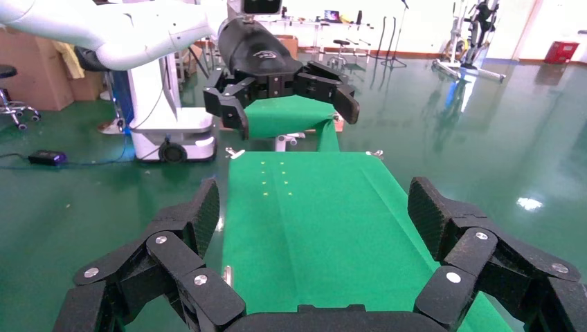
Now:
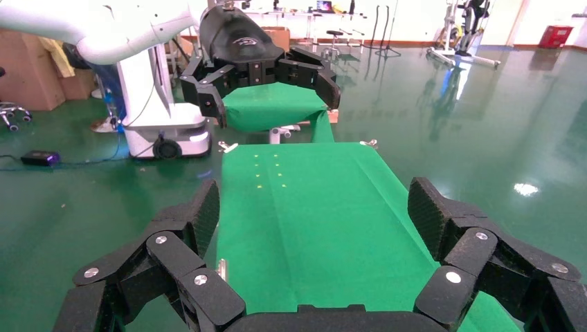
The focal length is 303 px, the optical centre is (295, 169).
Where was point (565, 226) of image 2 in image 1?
[570, 242]
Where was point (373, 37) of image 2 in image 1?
[379, 48]
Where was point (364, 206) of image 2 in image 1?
[369, 216]
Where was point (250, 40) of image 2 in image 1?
[270, 53]
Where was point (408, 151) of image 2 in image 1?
[412, 161]
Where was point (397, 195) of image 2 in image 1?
[402, 206]
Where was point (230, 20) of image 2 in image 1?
[250, 33]
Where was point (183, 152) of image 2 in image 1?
[189, 156]
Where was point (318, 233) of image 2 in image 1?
[323, 242]
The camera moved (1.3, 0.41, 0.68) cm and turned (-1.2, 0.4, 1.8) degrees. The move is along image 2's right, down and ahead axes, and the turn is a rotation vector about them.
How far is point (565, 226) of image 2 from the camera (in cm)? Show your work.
Same point in image 1: (570, 242)
Lens distortion: small
Corrected for the turn = (570, 242) rotated by (1.2, -0.4, -1.8) degrees = (567, 226)
Parallax in x = 567 − 565 = 2 px, too small to triangulate
Depth ≈ 159.1 cm
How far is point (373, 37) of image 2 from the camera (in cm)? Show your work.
Same point in image 1: (379, 48)
Lens distortion: small
Corrected for the turn = (379, 48) rotated by (1.2, -0.4, -1.8) degrees = (373, 38)
Parallax in y = 38 − 37 = 1 px, too small to triangulate
Depth ≈ 454.3 cm
